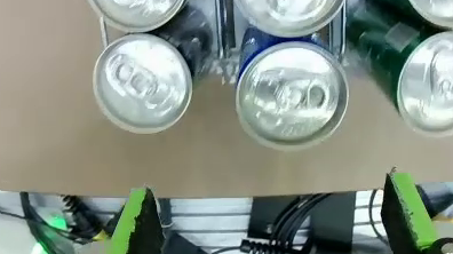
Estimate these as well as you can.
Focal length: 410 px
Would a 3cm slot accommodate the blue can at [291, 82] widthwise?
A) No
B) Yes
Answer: A
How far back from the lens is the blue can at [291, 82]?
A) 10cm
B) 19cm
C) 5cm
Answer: B
